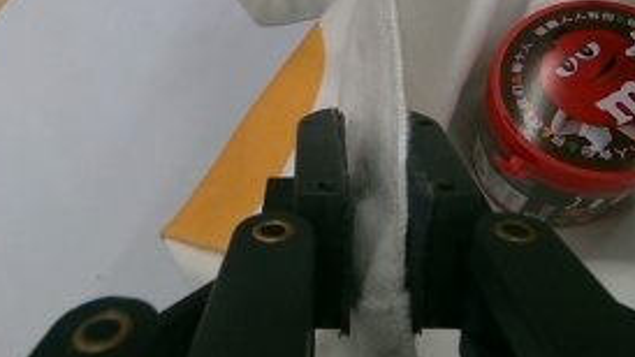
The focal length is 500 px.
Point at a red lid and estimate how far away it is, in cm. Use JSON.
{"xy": [596, 82], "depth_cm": 15.6}
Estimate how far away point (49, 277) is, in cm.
24.9
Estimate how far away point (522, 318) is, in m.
0.056
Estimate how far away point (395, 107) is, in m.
0.090
